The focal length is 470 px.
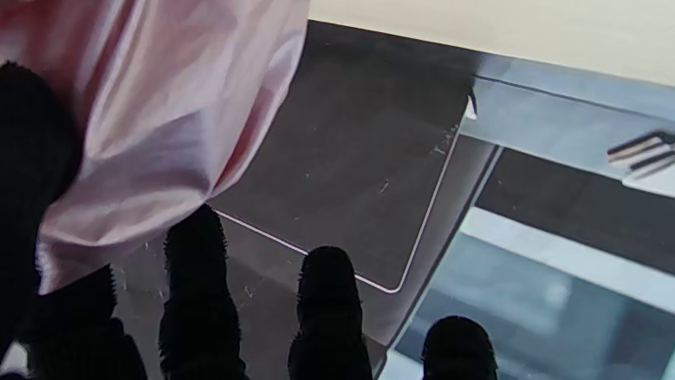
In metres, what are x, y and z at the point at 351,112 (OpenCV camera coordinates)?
(0.012, -0.080, 0.491)

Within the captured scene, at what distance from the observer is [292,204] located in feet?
1.619

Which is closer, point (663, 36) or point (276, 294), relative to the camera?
point (663, 36)

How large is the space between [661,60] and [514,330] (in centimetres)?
23.5

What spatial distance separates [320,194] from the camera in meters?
0.488

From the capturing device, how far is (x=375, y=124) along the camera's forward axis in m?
0.485

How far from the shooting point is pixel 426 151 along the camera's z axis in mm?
472

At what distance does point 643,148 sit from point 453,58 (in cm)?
16.7

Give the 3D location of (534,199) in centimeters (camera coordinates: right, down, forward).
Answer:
(16.5, 0.7, 45.2)

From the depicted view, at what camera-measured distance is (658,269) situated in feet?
1.411

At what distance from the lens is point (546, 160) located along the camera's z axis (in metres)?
0.451

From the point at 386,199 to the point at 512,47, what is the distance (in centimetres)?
16.9

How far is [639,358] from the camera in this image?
429 mm

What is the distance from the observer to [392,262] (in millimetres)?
467

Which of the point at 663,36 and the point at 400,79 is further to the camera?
the point at 400,79

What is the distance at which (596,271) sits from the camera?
438 millimetres

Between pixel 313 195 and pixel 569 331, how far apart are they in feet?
0.797

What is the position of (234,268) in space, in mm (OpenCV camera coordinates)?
(-110, 83, 497)

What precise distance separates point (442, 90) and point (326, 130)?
117 mm

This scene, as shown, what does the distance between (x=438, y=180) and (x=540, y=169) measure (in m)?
0.083
